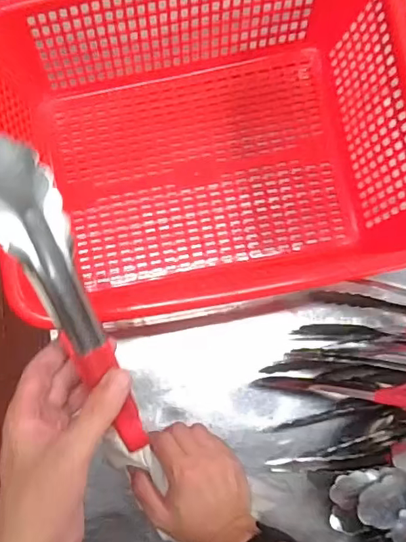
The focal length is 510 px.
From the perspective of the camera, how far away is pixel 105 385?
327 mm

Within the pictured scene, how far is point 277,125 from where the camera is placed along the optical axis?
64.5cm

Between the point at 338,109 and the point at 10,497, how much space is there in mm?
544

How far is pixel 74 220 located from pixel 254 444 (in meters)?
0.335

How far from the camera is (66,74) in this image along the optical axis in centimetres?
61.3

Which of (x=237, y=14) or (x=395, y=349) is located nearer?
(x=395, y=349)

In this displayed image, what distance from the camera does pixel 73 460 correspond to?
12.06 inches

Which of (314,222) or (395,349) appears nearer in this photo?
(395,349)

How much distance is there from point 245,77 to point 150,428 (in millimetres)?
424

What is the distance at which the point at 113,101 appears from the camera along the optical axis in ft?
2.114

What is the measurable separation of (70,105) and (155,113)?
0.349 ft

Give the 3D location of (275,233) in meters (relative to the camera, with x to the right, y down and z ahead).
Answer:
(0.080, -0.040, 0.626)

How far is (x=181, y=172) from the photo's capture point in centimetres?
63.1

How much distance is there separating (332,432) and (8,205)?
17.66 inches

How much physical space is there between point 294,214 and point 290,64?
6.94 inches

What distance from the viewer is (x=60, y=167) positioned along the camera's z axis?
0.609m

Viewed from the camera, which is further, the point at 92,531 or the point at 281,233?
the point at 281,233

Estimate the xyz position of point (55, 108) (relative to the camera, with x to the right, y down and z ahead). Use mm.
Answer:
(-187, -197, 649)

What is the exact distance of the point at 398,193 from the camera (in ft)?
1.867

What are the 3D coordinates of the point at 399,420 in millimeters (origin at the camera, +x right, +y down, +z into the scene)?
(186, 148, 508)

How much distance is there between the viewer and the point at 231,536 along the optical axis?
0.495 m
